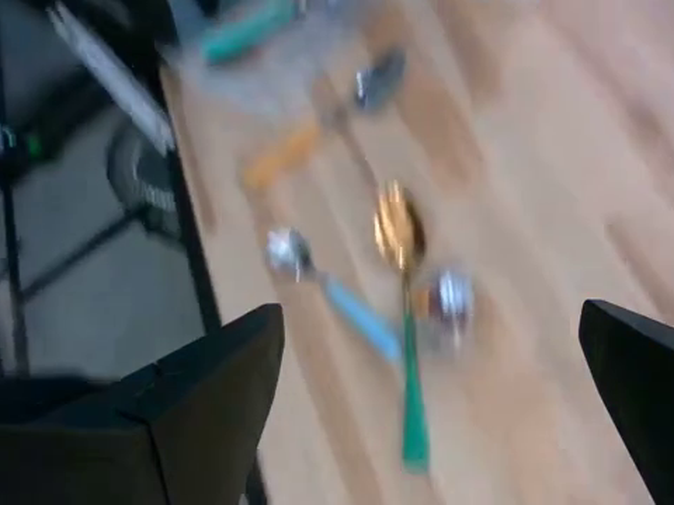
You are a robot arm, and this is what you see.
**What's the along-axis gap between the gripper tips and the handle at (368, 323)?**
About 8.3 in along the axis.

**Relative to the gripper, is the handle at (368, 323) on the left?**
Yes.

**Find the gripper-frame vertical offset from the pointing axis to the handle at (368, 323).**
The gripper should go 4.7 in down.

